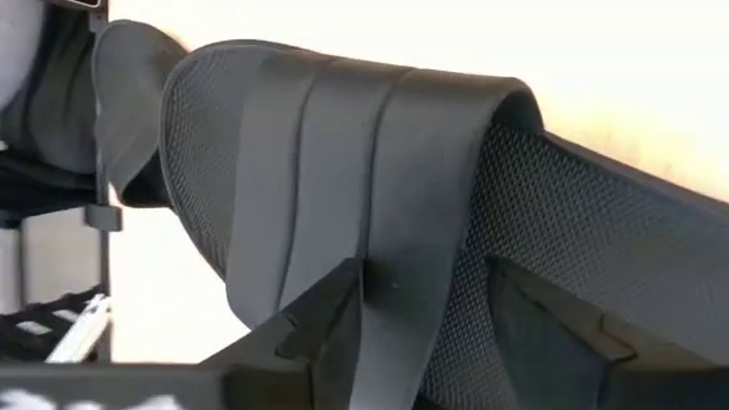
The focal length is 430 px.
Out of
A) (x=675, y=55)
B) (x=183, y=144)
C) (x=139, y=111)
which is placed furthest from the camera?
(x=139, y=111)

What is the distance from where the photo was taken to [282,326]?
2.67 inches

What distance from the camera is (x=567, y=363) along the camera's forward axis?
0.218ft

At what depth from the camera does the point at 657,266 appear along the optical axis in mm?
134

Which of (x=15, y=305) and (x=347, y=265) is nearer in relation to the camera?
(x=347, y=265)

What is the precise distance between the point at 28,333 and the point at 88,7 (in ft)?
1.345

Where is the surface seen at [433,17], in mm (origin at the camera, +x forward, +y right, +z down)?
(287, 48, -128)

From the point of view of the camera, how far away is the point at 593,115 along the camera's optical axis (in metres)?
0.259

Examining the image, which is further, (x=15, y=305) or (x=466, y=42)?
(x=15, y=305)

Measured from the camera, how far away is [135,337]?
469mm

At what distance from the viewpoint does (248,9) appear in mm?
342

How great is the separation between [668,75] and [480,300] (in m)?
0.212

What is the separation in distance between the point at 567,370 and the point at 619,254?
85mm

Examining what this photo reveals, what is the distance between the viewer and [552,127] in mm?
270

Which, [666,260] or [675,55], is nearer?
[666,260]

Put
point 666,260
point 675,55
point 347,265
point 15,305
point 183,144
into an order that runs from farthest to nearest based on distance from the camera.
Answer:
point 15,305 → point 675,55 → point 183,144 → point 666,260 → point 347,265

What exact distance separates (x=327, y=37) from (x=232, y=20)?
0.090 m

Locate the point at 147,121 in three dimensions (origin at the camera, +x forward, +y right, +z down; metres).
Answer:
(0.319, -0.160, -0.062)

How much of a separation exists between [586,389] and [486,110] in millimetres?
63

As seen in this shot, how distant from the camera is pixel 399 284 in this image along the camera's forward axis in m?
0.114

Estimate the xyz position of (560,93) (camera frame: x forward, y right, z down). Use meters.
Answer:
(0.264, 0.126, -0.071)

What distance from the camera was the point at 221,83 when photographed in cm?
16.4

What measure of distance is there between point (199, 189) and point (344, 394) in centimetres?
12.3
